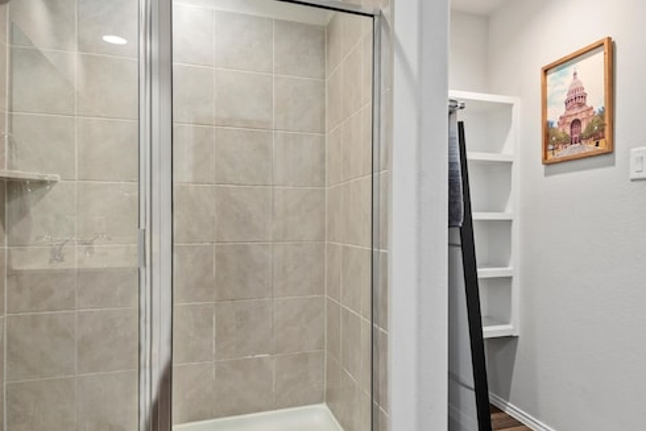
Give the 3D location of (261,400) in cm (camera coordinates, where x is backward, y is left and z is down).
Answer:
(-201, 26, 80)

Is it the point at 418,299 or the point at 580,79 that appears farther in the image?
the point at 580,79

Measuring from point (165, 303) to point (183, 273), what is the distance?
0.76 ft

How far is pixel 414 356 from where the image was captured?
1.39 m

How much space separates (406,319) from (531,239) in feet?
4.26

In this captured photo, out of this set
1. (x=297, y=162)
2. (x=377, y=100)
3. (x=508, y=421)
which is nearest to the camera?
(x=377, y=100)

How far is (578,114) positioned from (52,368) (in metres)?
2.36

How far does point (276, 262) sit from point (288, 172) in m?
0.40

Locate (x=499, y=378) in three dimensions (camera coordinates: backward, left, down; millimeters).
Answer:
(-2620, -1048, 971)

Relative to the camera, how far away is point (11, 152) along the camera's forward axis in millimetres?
1549

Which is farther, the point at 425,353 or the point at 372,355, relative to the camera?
the point at 372,355

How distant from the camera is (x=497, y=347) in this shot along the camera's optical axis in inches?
103

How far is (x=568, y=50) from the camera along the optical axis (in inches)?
83.5

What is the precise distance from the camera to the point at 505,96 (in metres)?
2.48

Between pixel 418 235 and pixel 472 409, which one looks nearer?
pixel 418 235

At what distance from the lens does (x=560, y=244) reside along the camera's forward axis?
2.17 m

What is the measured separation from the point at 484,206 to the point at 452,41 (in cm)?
101

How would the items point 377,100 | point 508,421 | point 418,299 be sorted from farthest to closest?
1. point 508,421
2. point 377,100
3. point 418,299

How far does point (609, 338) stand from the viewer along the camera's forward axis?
187cm

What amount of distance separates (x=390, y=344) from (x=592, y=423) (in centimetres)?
119

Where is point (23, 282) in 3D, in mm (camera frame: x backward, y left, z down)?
(-1588, 980, 222)

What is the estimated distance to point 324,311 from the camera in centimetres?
198

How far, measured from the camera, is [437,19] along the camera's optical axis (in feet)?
4.54
